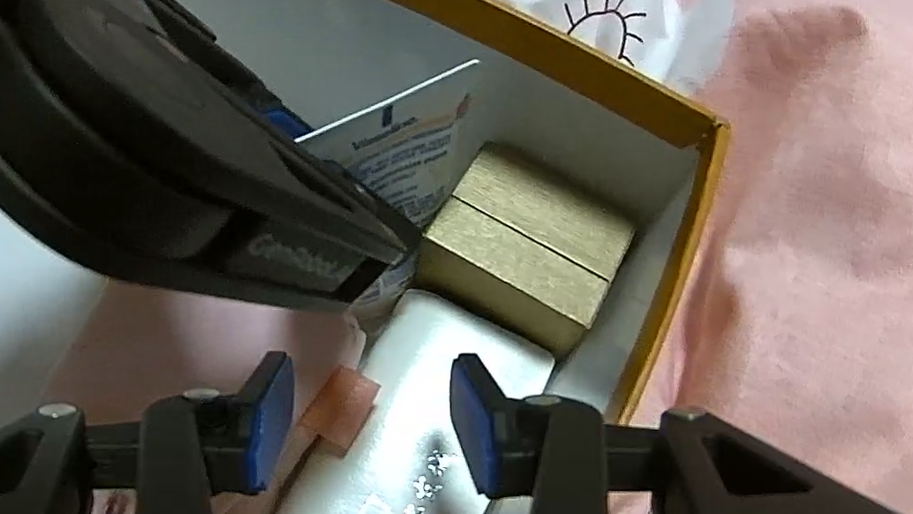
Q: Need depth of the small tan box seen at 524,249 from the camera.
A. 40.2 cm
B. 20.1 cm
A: B
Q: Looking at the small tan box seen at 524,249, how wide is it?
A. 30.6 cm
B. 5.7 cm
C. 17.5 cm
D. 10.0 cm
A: B
